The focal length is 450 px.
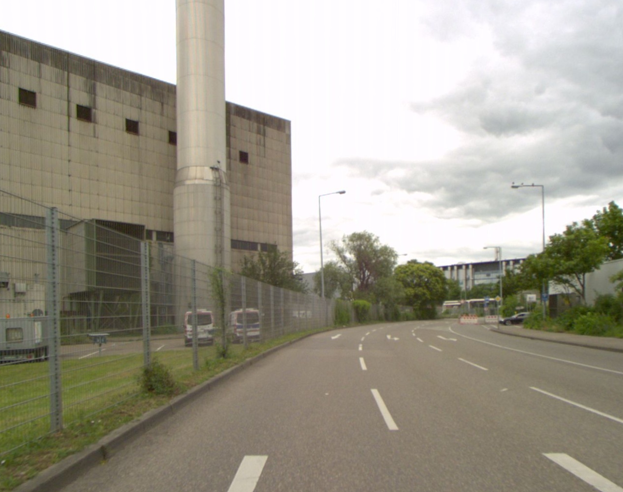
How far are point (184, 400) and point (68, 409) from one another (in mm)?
2216

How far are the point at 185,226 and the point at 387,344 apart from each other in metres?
31.8

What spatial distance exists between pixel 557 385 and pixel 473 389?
2188 millimetres

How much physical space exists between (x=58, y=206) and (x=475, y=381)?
46.1 meters

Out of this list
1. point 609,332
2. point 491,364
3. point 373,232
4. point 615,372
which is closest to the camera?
point 615,372

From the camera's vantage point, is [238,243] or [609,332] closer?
[609,332]

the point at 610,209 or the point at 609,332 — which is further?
the point at 610,209

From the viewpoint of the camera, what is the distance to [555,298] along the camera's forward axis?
34119mm

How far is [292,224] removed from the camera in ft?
219

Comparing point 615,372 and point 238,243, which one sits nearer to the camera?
point 615,372

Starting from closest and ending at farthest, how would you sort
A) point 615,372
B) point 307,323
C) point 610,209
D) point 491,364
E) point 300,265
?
point 615,372 → point 491,364 → point 307,323 → point 610,209 → point 300,265

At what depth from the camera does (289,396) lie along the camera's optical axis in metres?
8.17

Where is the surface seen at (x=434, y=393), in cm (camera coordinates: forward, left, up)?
(862, -247, -296)

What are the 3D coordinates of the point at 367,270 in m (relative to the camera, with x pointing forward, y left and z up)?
(70.01, -8.77, -4.06)

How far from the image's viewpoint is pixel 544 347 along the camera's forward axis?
64.3 feet

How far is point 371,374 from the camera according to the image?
37.0 ft

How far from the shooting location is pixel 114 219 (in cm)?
4902

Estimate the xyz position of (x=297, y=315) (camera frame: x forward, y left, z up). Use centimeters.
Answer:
(2604, 80, -410)

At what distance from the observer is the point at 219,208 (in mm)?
48234

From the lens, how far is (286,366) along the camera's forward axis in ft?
42.2

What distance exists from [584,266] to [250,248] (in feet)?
138

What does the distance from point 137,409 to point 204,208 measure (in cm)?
4238

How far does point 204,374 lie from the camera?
32.5ft
